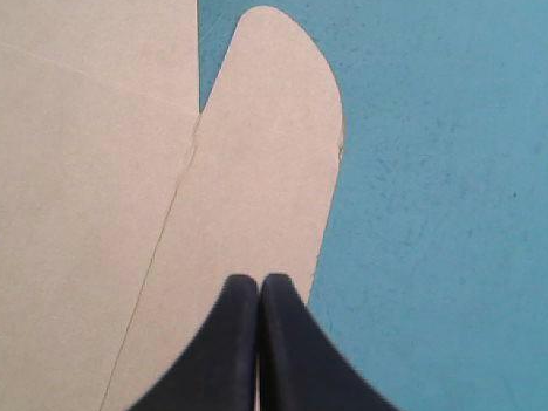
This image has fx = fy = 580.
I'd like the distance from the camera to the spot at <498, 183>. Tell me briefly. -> Roughly 403 mm.
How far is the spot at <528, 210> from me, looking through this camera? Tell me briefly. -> About 401 mm from the camera.
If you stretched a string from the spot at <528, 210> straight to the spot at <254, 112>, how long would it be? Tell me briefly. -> Somewhere around 196 mm.
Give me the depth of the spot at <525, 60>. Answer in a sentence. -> I'd say 432 mm.
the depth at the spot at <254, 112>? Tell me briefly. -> About 390 mm.
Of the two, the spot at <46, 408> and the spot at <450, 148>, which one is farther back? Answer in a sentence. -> The spot at <450, 148> is deeper.
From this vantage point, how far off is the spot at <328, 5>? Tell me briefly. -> 420 mm from the camera.
